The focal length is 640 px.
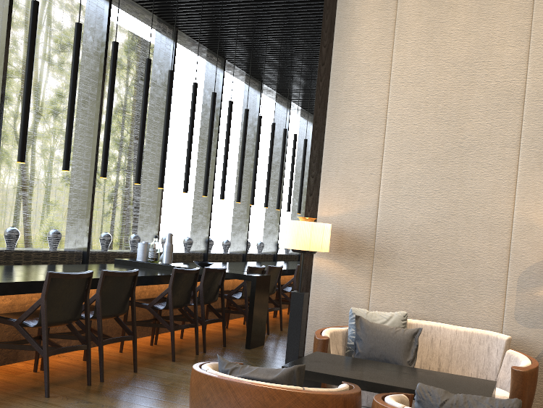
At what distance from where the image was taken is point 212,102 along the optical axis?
781cm

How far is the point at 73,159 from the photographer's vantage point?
776cm

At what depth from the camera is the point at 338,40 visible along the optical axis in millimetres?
5095

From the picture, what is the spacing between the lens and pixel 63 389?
437 centimetres

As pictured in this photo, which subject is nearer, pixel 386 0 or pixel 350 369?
pixel 350 369

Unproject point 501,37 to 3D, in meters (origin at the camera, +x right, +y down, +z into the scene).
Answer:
(1.63, -1.18, 4.63)

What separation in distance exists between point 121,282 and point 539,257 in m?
3.05

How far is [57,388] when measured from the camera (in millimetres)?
4396

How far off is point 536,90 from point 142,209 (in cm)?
559

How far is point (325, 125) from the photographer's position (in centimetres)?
509

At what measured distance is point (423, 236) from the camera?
15.5 feet

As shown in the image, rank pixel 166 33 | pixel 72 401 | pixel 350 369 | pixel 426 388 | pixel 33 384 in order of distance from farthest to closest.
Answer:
1. pixel 166 33
2. pixel 33 384
3. pixel 72 401
4. pixel 350 369
5. pixel 426 388

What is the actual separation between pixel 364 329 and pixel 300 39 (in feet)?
18.8

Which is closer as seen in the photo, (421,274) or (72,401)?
(72,401)

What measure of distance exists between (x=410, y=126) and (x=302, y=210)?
32.0ft

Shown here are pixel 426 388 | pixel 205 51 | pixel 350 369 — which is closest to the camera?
pixel 426 388

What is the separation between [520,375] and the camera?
3742mm

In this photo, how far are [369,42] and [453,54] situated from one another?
645 mm

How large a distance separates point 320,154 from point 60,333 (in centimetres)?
246

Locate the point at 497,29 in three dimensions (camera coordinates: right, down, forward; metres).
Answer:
(1.61, -1.24, 4.64)

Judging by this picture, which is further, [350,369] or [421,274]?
[421,274]

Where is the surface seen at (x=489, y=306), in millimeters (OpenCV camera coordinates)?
(1537, 727, 4506)

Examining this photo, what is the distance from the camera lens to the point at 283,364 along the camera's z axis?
5.94 metres
